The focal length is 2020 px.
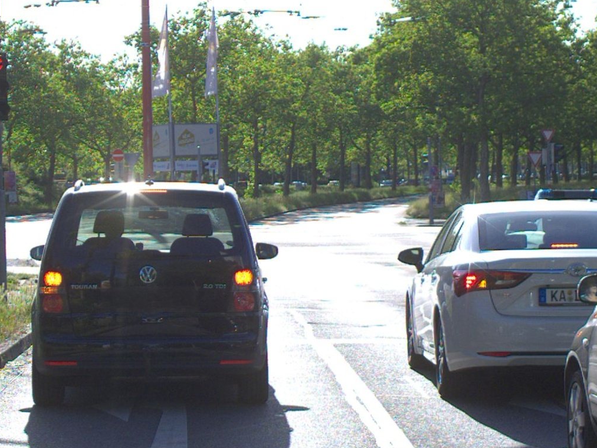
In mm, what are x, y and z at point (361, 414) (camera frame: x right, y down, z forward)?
(440, 1326, 14222)

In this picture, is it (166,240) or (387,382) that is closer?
(166,240)

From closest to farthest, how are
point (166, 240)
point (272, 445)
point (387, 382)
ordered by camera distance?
1. point (272, 445)
2. point (166, 240)
3. point (387, 382)

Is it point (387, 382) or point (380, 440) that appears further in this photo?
point (387, 382)

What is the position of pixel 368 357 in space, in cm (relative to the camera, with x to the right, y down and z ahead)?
(66, 125, 1910)

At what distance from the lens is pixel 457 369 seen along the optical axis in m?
15.3

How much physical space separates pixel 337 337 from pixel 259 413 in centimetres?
738

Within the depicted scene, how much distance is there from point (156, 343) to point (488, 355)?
2387mm

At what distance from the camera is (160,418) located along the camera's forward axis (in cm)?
1403

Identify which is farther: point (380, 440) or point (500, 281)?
point (500, 281)

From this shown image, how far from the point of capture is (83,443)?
12466 mm

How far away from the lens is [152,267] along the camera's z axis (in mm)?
14119

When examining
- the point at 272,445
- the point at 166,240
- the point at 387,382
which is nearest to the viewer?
the point at 272,445

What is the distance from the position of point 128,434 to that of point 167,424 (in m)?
0.58

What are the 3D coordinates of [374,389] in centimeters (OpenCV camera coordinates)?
(60, 129, 1596)

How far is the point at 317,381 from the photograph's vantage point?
16.8m

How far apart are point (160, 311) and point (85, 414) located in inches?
36.7

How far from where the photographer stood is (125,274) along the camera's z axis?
14.1 meters

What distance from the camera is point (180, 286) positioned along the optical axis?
1388 centimetres

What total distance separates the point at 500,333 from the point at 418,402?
97 cm

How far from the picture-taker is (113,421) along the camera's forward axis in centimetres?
1374

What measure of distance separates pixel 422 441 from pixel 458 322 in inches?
111

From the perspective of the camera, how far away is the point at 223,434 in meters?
13.0
